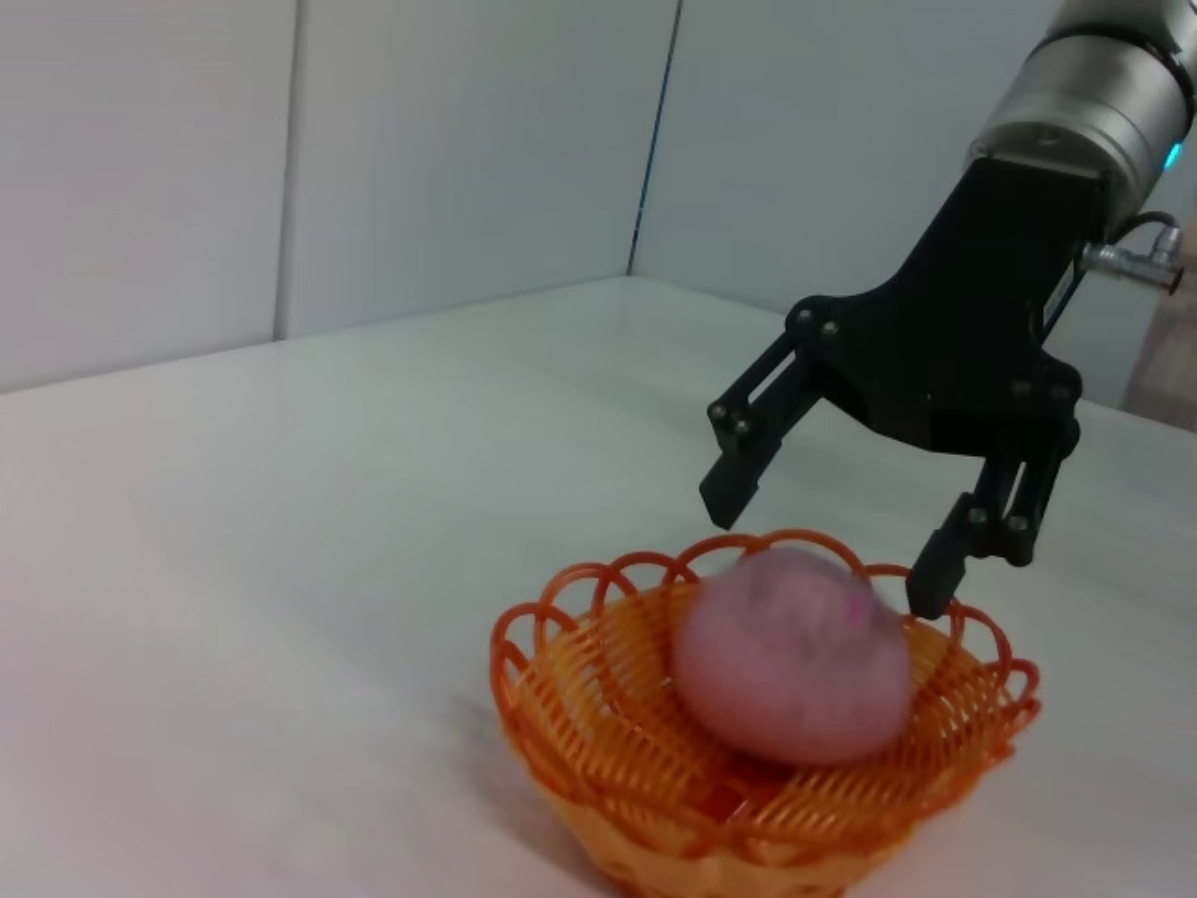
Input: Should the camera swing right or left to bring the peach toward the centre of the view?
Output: Right.
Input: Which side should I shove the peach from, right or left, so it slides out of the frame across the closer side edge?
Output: Left.
